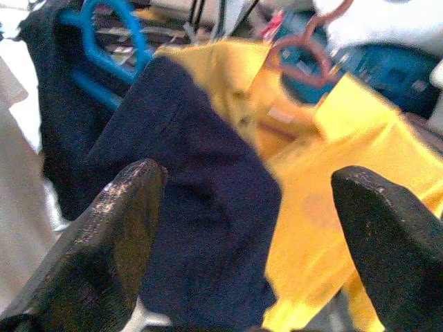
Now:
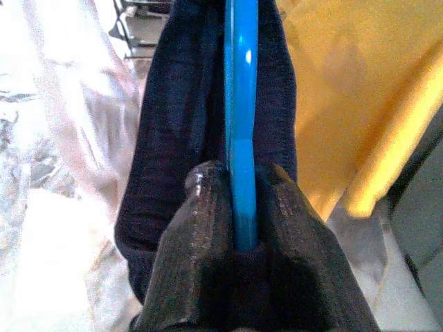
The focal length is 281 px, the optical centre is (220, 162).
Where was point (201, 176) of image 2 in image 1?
moved
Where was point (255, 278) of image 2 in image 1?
moved
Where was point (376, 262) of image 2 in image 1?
out of view
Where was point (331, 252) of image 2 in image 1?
on the gripper
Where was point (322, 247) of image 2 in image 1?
on the gripper
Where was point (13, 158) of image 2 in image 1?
out of view
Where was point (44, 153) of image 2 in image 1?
out of view
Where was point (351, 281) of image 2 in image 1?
on the gripper
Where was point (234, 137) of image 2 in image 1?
moved
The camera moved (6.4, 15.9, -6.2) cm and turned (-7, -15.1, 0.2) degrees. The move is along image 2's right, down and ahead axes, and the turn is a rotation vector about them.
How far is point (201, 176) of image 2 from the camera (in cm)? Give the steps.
Same point in image 1: it moved, so can't triangulate
Depth by eye ≈ 7.9 cm
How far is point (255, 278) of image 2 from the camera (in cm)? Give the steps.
Same point in image 1: it moved, so can't triangulate
Depth by eye ≈ 6.8 cm
